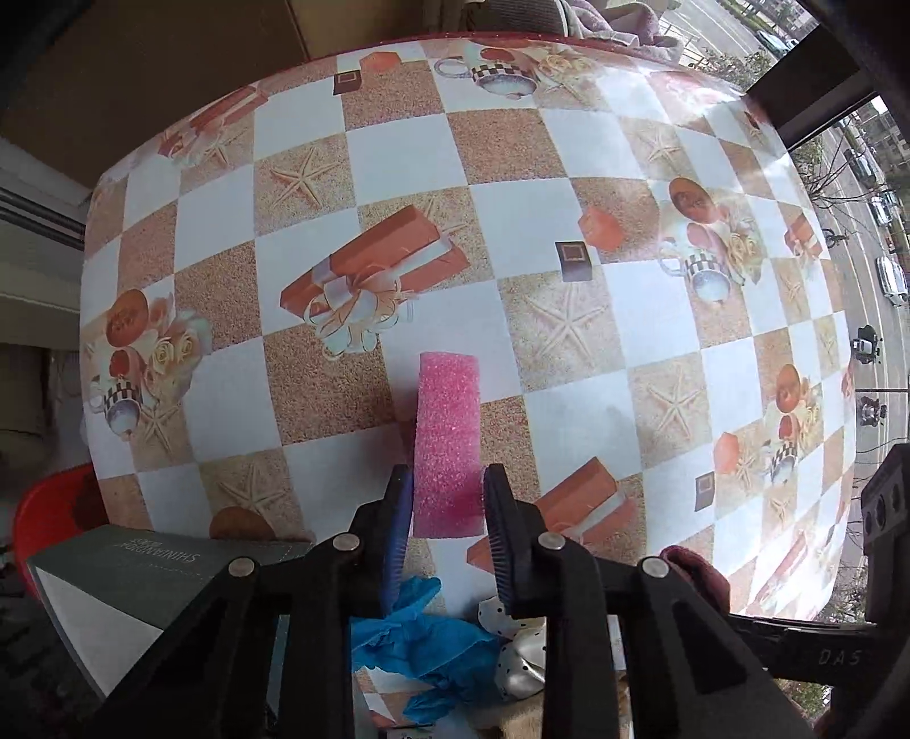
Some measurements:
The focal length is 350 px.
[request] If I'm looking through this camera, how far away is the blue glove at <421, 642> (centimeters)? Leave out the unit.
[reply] 15
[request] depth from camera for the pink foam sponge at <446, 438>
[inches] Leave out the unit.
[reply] 5
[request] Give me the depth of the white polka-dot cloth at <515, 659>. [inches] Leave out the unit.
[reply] 5
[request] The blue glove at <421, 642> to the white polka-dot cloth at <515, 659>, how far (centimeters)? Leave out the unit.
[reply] 5
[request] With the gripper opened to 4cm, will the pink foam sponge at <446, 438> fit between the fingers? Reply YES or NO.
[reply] YES
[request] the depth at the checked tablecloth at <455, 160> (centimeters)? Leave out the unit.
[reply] 18
